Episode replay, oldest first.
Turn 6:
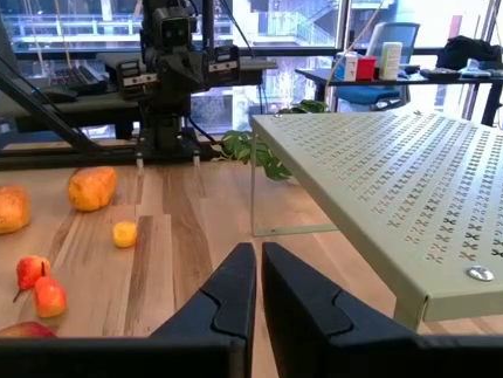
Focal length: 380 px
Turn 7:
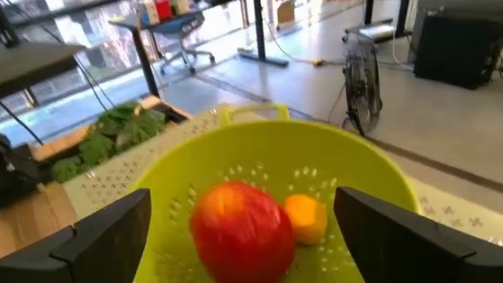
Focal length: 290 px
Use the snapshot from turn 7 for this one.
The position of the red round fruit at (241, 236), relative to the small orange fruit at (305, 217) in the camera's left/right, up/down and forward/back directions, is 4.2 cm left, 0.1 cm down and 3.5 cm back.
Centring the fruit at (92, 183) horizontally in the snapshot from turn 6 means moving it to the right.
